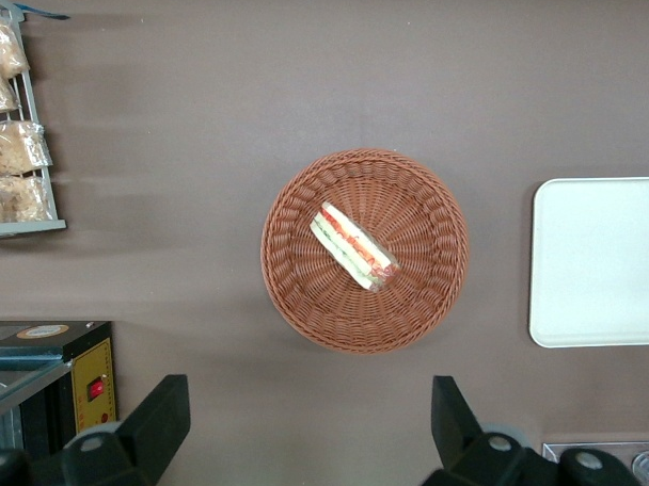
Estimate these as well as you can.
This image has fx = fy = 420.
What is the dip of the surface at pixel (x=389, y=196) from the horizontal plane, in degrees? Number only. 4
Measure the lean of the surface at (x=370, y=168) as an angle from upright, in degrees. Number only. 31
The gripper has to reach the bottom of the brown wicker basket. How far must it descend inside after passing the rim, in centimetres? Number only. 4.5
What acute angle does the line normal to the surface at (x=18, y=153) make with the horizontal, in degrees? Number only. 84
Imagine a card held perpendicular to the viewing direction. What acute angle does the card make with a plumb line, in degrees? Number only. 84
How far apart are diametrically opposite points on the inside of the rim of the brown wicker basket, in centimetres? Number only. 27.5
